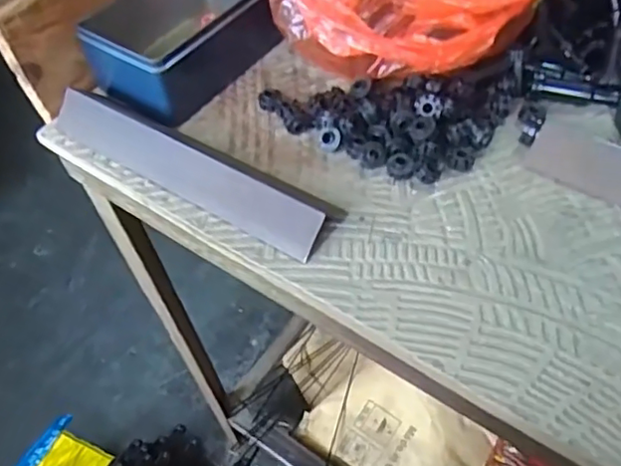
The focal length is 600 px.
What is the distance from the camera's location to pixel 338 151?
0.446 m

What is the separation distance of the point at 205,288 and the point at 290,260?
3.307ft

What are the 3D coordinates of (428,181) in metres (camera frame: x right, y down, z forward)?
(0.082, -0.036, 0.416)

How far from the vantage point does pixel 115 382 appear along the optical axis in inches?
50.02

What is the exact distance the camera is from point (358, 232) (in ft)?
1.317

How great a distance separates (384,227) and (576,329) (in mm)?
132

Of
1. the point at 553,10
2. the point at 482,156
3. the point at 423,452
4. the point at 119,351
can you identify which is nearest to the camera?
the point at 482,156

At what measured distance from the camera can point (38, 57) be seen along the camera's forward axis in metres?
0.452

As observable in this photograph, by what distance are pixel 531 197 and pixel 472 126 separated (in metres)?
0.067

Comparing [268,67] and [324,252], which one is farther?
[268,67]

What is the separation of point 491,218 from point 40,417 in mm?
1158

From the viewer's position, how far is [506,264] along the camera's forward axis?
38.0 cm

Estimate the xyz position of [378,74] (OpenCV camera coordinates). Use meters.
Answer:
(0.052, -0.122, 0.461)

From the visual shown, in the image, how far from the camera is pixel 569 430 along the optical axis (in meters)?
0.314

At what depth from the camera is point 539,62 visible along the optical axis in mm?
473

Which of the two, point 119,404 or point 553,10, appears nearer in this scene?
point 553,10

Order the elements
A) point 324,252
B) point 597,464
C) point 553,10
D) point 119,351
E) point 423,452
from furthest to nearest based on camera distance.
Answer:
point 119,351 → point 423,452 → point 553,10 → point 324,252 → point 597,464

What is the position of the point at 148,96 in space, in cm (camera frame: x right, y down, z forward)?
(-12.6, -10.7, 46.8)

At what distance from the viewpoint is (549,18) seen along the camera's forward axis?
1.608 feet

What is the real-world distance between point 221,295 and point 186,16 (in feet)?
2.859

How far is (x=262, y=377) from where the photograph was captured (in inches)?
42.49

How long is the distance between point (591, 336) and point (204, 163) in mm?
271

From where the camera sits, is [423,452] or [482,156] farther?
[423,452]
